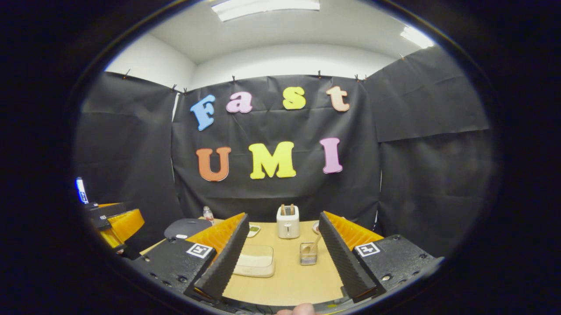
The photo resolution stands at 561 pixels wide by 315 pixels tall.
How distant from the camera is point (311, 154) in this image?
110.8 cm

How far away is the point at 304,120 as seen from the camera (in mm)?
1154

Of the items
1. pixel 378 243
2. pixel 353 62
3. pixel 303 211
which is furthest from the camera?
pixel 353 62

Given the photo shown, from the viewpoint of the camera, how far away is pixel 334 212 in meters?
1.057

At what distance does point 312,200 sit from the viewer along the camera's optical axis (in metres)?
1.070

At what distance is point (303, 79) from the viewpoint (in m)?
1.205

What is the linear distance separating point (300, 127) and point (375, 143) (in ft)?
2.365

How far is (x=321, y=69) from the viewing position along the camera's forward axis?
128.5cm

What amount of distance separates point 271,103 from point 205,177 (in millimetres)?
928

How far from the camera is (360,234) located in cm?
8.5

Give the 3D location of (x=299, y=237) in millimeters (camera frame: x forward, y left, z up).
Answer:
(717, -102, -517)

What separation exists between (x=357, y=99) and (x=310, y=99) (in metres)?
0.488

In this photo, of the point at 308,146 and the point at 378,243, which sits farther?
the point at 308,146

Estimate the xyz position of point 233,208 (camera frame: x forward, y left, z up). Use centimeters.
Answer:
(105.4, 39.8, -44.4)

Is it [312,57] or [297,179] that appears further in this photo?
[312,57]

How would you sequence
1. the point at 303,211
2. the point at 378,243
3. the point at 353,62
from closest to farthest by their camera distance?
the point at 378,243 < the point at 303,211 < the point at 353,62

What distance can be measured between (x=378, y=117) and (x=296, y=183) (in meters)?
1.023

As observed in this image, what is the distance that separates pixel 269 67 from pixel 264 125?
927 millimetres

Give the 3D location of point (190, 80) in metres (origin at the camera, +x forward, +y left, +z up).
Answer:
(1.352, 1.279, 1.282)

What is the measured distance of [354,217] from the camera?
104.0cm

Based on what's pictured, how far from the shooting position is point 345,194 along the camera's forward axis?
41.82 inches

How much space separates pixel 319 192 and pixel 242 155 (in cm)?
70.2
